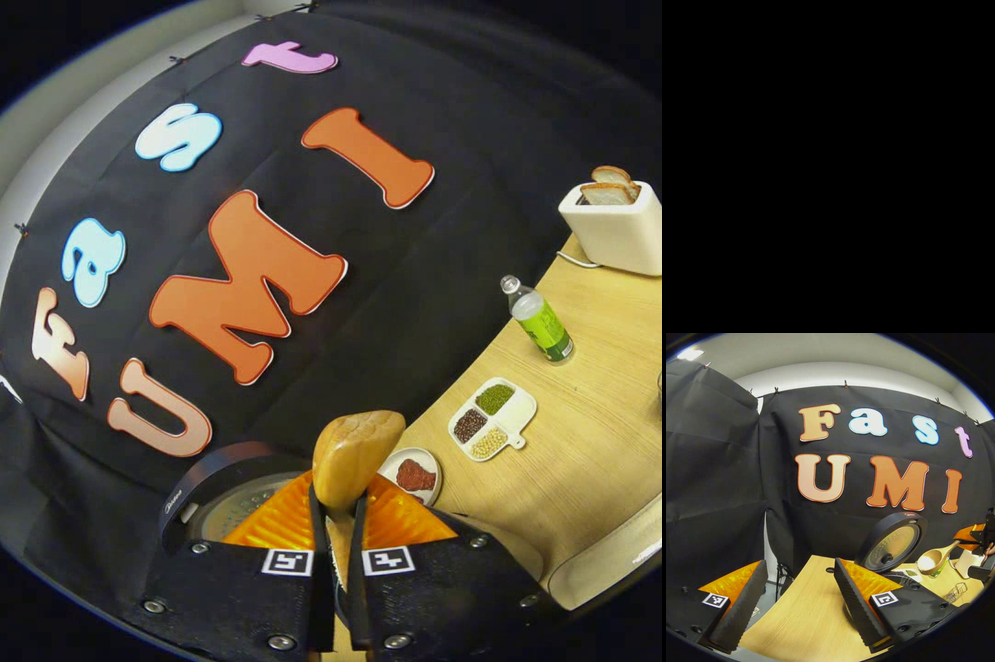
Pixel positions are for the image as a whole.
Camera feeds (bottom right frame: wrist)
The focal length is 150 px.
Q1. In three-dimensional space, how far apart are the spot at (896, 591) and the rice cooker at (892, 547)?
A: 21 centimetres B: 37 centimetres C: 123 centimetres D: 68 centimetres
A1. B

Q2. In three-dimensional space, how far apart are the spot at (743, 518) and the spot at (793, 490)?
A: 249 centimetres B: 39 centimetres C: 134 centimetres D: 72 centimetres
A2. B

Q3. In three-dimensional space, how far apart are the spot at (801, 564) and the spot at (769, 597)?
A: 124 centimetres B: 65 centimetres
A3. B

